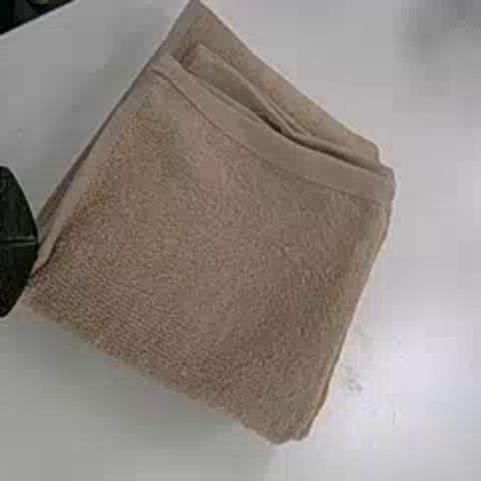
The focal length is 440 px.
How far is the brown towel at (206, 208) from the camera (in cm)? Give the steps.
True span ≈ 18.9 cm
Edge pixels: (92, 141), (358, 299)
Apparent span = √((358 - 92)² + (299 - 141)²) = 309 px
Depth = focal length × true span / apparent span = 440 × 18.9 / 309 = 26.9 cm
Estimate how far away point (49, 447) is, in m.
0.211
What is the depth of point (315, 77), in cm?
34.0
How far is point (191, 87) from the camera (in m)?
0.281
